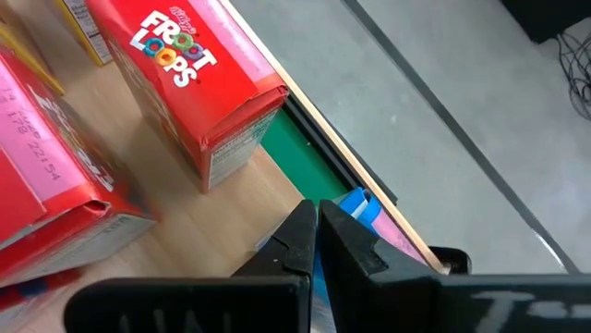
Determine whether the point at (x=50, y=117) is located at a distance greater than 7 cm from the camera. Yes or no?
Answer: Yes
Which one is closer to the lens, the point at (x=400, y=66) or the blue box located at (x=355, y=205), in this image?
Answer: The blue box located at (x=355, y=205)
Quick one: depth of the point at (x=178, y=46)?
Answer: ~10.7 cm
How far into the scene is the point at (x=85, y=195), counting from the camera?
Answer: ~8.8 cm
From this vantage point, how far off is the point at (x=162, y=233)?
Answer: ~20.2 cm
